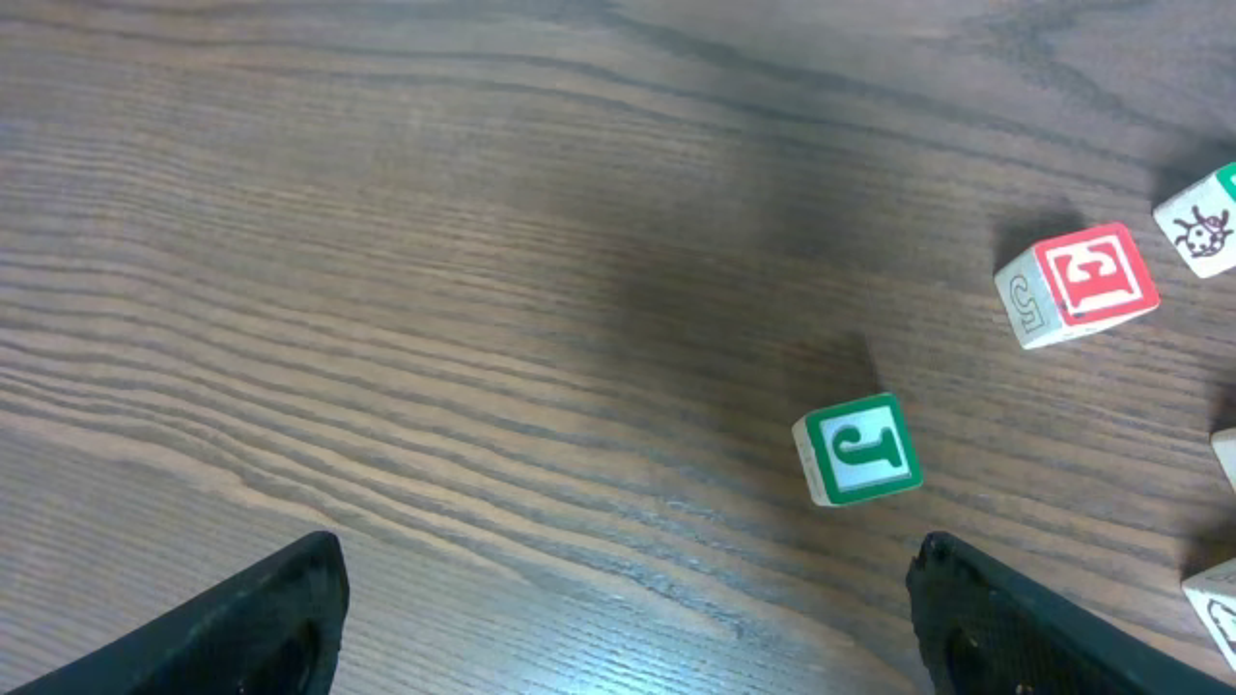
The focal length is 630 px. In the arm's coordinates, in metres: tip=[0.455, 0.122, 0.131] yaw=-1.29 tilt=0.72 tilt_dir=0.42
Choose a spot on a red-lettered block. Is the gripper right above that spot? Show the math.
Red-lettered block: pixel (1074, 286)
Where the gripper would land: (662, 538)
Error right in the image ≈ 0.133 m
Error up in the image ≈ 0.080 m
Image right, in the arm's axes = (cos(yaw), sin(yaw)) = (cos(-1.29), sin(-1.29)) = (0.277, -0.961)
Image up, in the arm's axes = (-sin(yaw), cos(yaw)) = (0.961, 0.277)
Move = error right × image right + error up × image up = 0.133 × (0.277, -0.961) + 0.080 × (0.961, 0.277) = (0.114, -0.106) m
Target = tip + move = (0.455, 0.122) + (0.114, -0.106) = (0.569, 0.016) m
Distance to move = √(0.114² + (-0.106)²) = 0.156 m
Lined up (within 0.02 m)? 0.156 ≥ 0.02, so no
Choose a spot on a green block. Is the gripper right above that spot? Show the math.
Green block: pixel (852, 435)
Where the gripper would land: (662, 538)
Error right in the image ≈ 0.062 m
Error up in the image ≈ 0.033 m
Image right, in the arm's axes = (cos(yaw), sin(yaw)) = (cos(-1.29), sin(-1.29)) = (0.277, -0.961)
Image up, in the arm's axes = (-sin(yaw), cos(yaw)) = (0.961, 0.277)
Move = error right × image right + error up × image up = 0.062 × (0.277, -0.961) + 0.033 × (0.961, 0.277) = (0.049, -0.050) m
Target = tip + move = (0.455, 0.122) + (0.049, -0.050) = (0.504, 0.072) m
Distance to move = √(0.049² + (-0.050)²) = 0.070 m
Lined up (within 0.02 m)? 0.070 ≥ 0.02, so no
